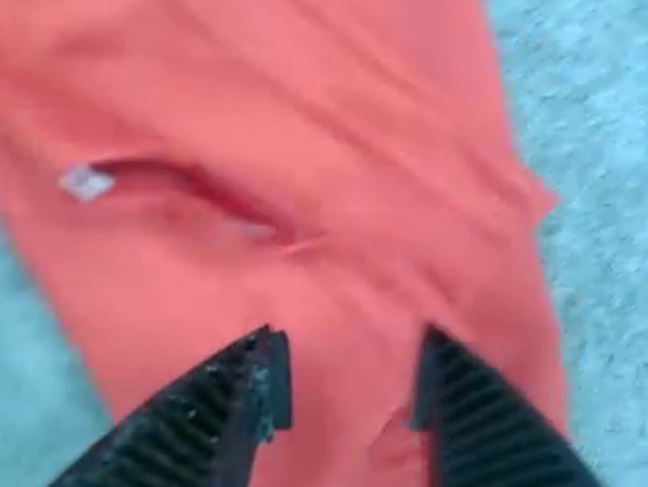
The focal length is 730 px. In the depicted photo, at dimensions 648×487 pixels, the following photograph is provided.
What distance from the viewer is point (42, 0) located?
15.7 cm

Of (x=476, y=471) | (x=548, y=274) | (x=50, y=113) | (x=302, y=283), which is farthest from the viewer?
(x=548, y=274)

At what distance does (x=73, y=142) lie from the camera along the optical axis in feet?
0.532

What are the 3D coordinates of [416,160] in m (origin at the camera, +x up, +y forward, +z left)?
(0.020, 0.178, -0.023)

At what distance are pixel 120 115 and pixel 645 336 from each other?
0.547 ft

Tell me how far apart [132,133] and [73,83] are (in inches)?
0.64

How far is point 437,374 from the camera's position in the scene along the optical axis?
0.382 feet

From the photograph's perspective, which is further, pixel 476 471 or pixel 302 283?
pixel 302 283

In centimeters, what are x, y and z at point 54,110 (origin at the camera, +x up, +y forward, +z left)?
(2.9, 16.2, 5.9)

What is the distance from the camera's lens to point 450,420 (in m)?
0.106

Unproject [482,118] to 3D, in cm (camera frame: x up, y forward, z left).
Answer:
(3.2, 18.5, -4.0)

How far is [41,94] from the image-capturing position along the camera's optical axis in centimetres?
16.1

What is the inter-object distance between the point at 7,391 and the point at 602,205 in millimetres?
168

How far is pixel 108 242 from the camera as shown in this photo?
17.3 centimetres

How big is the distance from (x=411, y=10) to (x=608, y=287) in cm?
10.2

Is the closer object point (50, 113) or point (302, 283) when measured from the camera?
point (50, 113)

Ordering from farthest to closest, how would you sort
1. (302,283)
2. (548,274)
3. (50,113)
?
(548,274) > (302,283) > (50,113)

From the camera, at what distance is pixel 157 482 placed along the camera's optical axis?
3.72 inches

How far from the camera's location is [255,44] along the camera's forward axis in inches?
6.63

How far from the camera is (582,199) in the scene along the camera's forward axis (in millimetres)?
202

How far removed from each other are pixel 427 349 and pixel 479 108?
8.3 cm

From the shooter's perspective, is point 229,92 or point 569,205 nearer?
point 229,92

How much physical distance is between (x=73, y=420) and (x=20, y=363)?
0.022 metres
